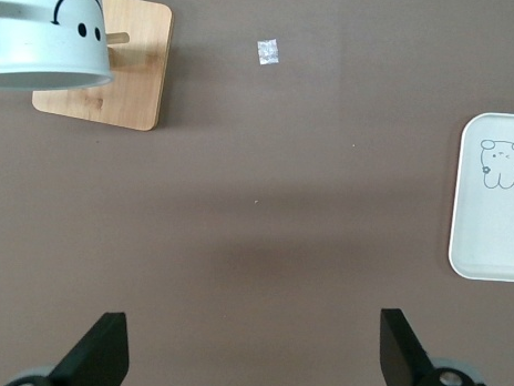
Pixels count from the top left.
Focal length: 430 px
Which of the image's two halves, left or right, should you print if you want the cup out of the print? right
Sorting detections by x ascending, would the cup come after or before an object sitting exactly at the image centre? before
